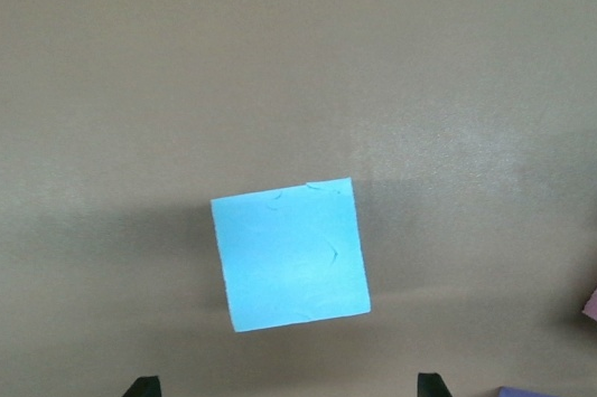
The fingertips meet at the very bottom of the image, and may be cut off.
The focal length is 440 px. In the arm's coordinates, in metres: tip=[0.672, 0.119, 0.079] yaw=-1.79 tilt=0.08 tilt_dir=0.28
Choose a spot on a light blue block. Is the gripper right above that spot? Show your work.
Light blue block: pixel (290, 251)
Where the gripper would land: (303, 321)
Offset right in the picture: about -0.001 m
Offset up in the picture: about 0.047 m
Picture right, in the arm's axes = (cos(yaw), sin(yaw)) = (cos(-1.79), sin(-1.79)) = (-0.217, -0.976)
Picture up, in the arm's axes = (-sin(yaw), cos(yaw)) = (0.976, -0.217)
Move = offset right * picture right + offset up * picture up = -0.001 * (-0.217, -0.976) + 0.047 * (0.976, -0.217) = (0.046, -0.009) m
New position = tip + move = (0.672, 0.119) + (0.046, -0.009) = (0.718, 0.110) m
Length of the move = sqrt(0.046^2 + (-0.009)^2) = 0.047 m
Lined up (within 0.02 m)? 0.047 >= 0.02, so no
